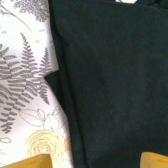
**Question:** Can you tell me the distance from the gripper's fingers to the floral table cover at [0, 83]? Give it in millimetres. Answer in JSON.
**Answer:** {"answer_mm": 115}

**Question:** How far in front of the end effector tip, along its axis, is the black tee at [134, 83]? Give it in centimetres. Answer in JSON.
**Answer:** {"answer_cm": 12.6}

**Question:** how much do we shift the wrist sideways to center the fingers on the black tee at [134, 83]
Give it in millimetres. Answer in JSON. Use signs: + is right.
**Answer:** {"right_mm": 49}

